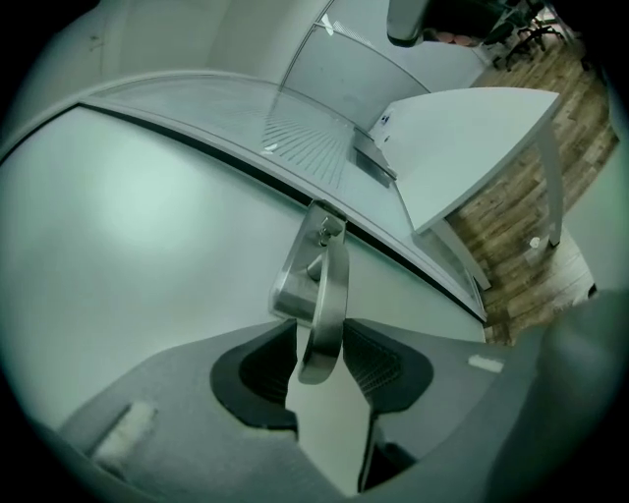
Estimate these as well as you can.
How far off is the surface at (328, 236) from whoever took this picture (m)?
0.197 meters
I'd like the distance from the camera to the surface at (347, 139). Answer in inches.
29.5 inches
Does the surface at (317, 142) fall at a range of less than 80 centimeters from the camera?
yes
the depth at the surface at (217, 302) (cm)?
11.8 centimeters
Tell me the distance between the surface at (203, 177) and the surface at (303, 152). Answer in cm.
28.0 centimeters
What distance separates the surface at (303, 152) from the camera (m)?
0.365 meters
